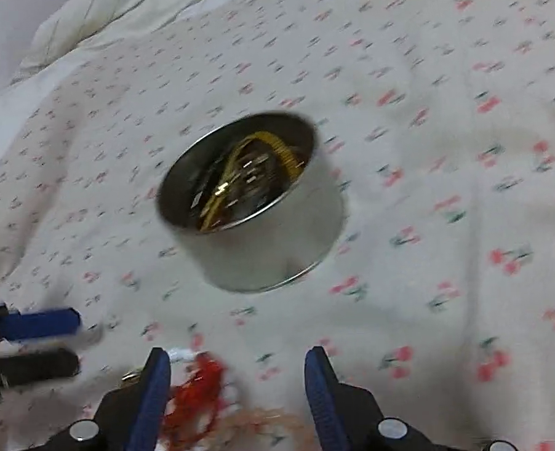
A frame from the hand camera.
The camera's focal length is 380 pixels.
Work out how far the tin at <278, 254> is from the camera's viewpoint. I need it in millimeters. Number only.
181
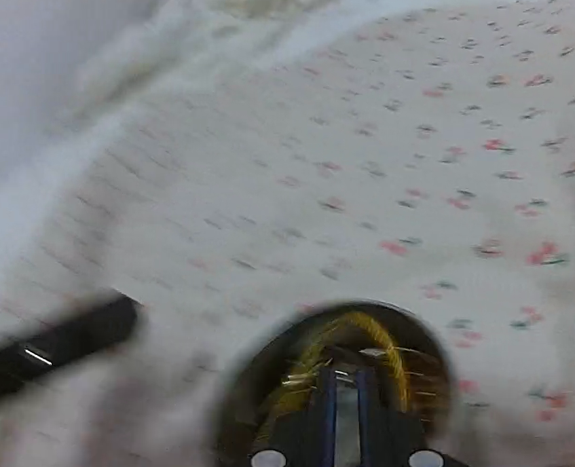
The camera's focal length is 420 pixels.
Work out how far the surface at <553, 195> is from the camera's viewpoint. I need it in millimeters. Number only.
181
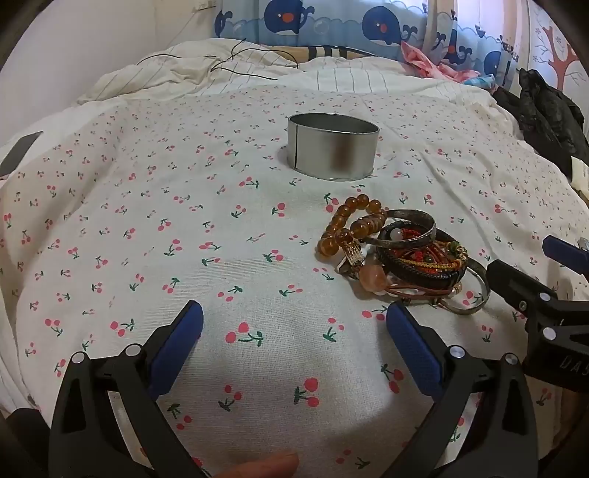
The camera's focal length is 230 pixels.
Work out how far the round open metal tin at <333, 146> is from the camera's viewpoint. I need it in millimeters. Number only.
193
